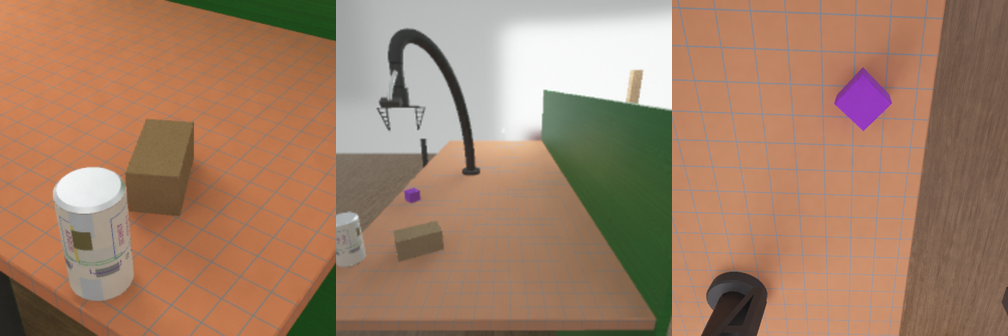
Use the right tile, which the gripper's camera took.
- In the tool frame, where vertically is the cube compared with the gripper's line of pointing?
- 2.0 centimetres up
- I need the approach-axis distance from the fingertips to the cube.
- About 22.8 centimetres
